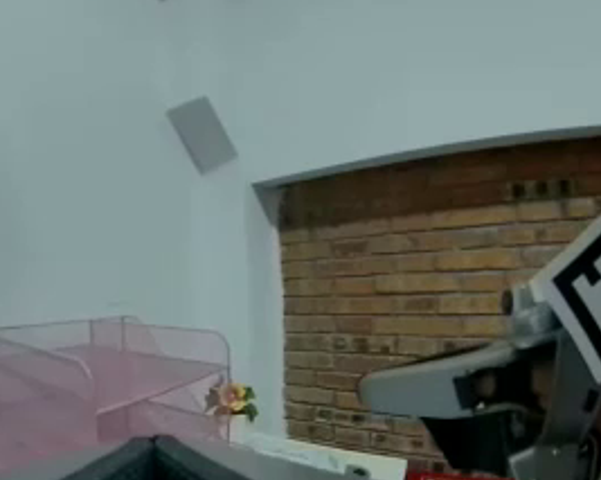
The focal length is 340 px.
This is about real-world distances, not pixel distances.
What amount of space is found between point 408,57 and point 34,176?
963 millimetres

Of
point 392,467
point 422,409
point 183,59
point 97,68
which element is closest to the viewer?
point 422,409

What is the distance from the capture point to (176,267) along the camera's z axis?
873 millimetres

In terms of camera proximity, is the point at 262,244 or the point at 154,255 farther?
the point at 262,244

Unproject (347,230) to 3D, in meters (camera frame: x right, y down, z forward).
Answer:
(0.144, -0.028, 1.102)

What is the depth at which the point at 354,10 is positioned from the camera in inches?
38.42

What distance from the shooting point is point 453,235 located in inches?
39.95

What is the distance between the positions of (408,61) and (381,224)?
0.45 m

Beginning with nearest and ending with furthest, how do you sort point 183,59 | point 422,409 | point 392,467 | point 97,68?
point 422,409, point 392,467, point 97,68, point 183,59

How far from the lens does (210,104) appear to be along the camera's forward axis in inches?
35.78

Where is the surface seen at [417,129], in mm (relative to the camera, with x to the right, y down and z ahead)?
(305, -276, 916)

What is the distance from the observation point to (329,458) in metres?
0.56

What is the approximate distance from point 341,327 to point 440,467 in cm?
50.9

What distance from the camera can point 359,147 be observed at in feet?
3.13

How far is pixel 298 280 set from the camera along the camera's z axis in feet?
3.71

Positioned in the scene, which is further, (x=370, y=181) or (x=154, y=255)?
(x=370, y=181)

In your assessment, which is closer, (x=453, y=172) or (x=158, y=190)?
(x=158, y=190)

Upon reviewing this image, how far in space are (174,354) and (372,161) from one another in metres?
0.73

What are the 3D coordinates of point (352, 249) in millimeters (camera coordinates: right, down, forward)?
(156, 26, 1093)

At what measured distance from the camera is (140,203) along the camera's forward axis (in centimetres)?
77.2

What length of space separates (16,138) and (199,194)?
580 millimetres

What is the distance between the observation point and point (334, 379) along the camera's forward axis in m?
1.05

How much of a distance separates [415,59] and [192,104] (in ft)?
2.00
